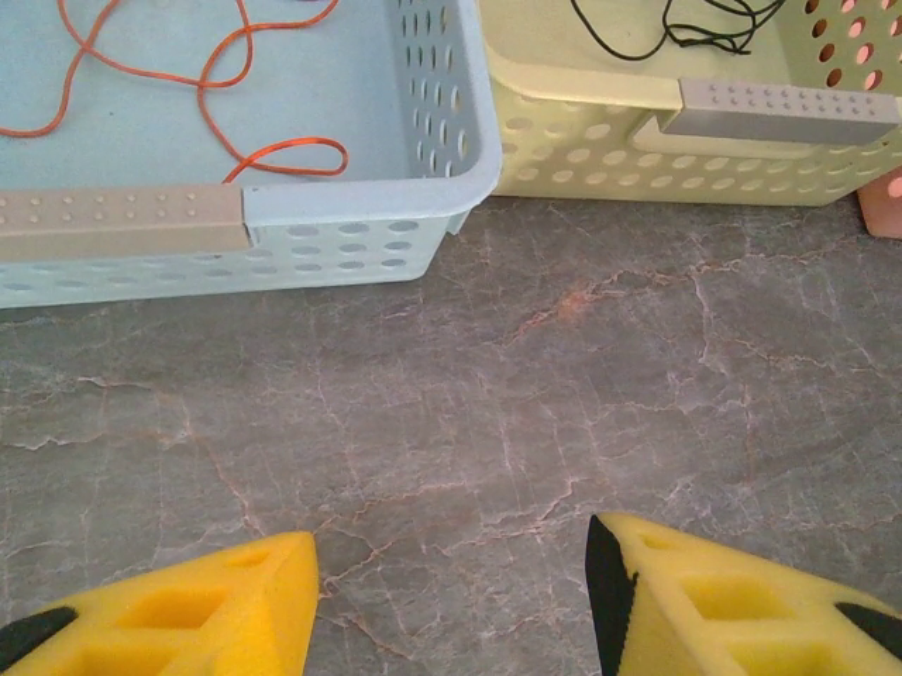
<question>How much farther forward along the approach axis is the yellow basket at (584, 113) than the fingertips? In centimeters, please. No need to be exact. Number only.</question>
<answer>12</answer>
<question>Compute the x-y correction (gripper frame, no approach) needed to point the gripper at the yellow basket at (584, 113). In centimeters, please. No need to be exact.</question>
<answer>right 4; up 6</answer>
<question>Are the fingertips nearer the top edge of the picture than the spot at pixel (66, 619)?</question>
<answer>yes</answer>
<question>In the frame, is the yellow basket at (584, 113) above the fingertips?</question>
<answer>yes</answer>
